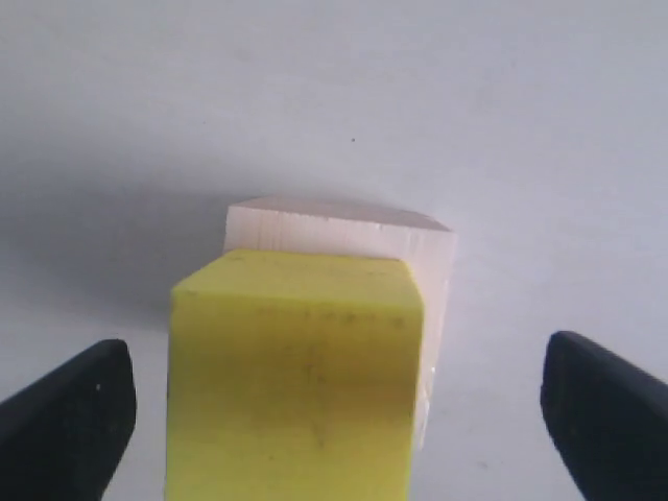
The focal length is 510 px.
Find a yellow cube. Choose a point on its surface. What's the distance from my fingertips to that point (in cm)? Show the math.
Where the fingertips would meet: at (338, 375), depth ~ 12.0 cm
Yellow cube: at (295, 347), depth ~ 12.3 cm
Ahead = object depth - fingertip depth = 12.3 - 12.0 = 0.3 cm
Right of the fingertips ~ -1.0 cm
Down from the fingertips ~ -0.6 cm
Straight-line distance = sqrt(ahead**2 + right**2 + down**2) = sqrt(0.3**2 + (-1.0)**2 + (-0.6)**2) = 1.2 cm
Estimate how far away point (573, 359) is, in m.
0.106
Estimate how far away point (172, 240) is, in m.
0.268
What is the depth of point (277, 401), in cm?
12.5
